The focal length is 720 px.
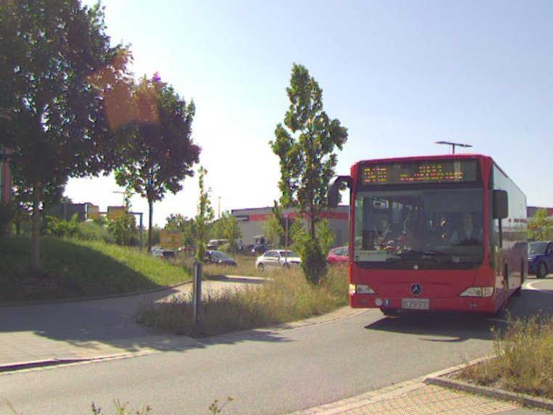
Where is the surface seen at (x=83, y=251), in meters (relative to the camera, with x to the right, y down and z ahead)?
(-6.13, 1.33, 22.46)

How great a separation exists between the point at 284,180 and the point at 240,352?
10.7m

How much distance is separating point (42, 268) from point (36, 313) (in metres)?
4.72

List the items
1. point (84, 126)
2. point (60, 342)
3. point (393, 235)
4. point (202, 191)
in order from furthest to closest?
point (202, 191) → point (84, 126) → point (393, 235) → point (60, 342)

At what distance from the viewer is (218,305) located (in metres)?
13.8

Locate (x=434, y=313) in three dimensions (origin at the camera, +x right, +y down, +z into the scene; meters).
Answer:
(3.02, 1.97, 13.87)

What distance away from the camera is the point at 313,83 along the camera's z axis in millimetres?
20422

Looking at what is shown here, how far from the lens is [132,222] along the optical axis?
174 feet

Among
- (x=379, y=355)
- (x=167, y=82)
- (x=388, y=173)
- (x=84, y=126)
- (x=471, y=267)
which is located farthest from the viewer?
(x=167, y=82)

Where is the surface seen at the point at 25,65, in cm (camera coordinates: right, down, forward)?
(-544, -295, 1545)

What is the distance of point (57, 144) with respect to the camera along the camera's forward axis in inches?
630

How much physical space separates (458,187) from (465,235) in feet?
3.45

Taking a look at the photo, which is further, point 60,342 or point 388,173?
point 388,173

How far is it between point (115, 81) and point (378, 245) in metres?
7.69

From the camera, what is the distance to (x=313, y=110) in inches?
783

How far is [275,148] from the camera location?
1999cm

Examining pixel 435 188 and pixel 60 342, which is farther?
pixel 435 188

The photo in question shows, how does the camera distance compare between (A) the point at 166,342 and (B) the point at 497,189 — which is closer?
(A) the point at 166,342

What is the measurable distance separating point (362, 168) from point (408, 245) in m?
1.91

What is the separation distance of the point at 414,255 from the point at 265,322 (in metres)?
2.86

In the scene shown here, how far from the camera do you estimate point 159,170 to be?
3258cm

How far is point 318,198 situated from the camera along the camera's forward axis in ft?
66.4

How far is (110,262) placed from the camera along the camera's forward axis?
69.7 feet
